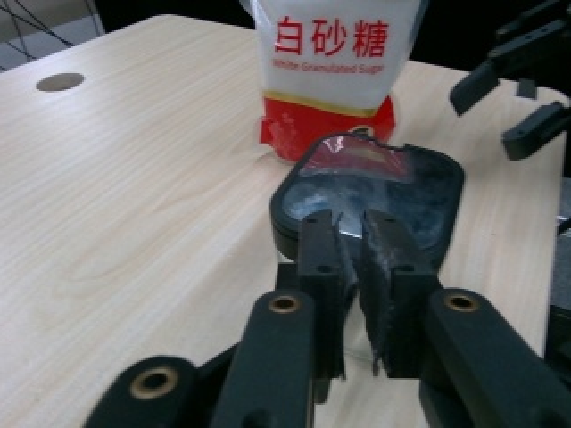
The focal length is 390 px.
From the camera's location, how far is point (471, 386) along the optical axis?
0.052 m

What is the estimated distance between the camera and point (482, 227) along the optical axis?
260 millimetres

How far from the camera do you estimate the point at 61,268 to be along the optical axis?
25.8cm

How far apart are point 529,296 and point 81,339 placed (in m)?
0.256

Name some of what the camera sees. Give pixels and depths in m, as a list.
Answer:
- pouch (329, 75): 0.255 m

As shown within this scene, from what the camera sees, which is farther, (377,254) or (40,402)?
(40,402)

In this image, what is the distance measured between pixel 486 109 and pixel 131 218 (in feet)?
1.134

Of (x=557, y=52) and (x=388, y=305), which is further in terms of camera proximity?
(x=557, y=52)

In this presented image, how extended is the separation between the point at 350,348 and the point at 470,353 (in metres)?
0.153

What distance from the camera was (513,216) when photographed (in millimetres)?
266

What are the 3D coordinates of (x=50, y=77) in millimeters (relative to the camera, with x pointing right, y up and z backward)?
(-273, 160, -475)

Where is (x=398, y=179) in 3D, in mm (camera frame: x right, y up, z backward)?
(47, 14, -158)

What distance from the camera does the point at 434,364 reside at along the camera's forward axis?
0.232 ft

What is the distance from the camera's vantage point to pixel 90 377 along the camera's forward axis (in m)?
0.204

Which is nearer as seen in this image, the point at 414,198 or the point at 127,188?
the point at 414,198

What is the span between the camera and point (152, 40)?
557mm

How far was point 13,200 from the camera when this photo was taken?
311 millimetres

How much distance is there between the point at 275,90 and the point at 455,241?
0.162 meters
